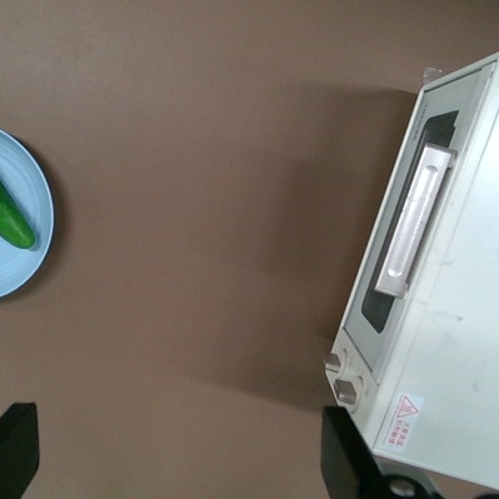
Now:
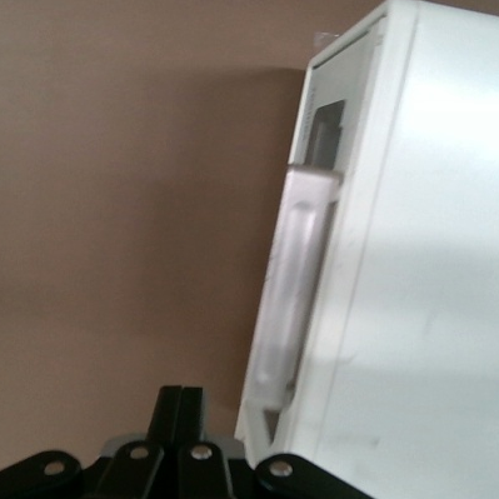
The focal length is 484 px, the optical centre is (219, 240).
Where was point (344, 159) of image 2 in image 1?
[458, 143]
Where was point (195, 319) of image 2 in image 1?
[309, 265]
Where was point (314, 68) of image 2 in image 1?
[426, 91]
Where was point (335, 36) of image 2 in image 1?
[441, 71]
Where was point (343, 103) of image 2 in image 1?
[455, 112]
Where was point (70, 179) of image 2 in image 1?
[236, 152]
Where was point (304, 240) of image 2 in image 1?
[429, 189]
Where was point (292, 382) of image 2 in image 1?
[407, 279]
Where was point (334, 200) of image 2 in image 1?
[450, 167]
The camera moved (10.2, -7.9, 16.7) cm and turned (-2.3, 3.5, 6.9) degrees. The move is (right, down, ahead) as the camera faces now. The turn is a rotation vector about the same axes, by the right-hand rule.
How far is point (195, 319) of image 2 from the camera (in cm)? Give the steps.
In image 1: (309, 265)
Lens distortion: small
Corrected for the turn = (309, 265) rotated by (2.3, -3.5, -6.9) degrees = (280, 236)
Shift in x = 280 - 195 = 85 px
Pixels from centre = 280 - 219 = 61 px
Depth = (focal length × move right - pixels from centre × move ahead) / shift = (484 × 10.2 - 61 × 16.7) / 85 = (4936.8 - 1018.7) / 85 = 3918.1 / 85 = 46.1 cm
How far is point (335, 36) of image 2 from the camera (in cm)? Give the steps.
In image 1: (441, 71)
Lens distortion: small
Corrected for the turn = (441, 71) rotated by (2.3, -3.5, -6.9) degrees = (387, 30)
Shift in x = 387 - 335 = 52 px
Pixels from centre = 387 - 219 = 168 px
Depth = (focal length × move right - pixels from centre × move ahead) / shift = (484 × 10.2 - 168 × 16.7) / 52 = (4936.8 - 2805.6) / 52 = 2131.2 / 52 = 41.0 cm
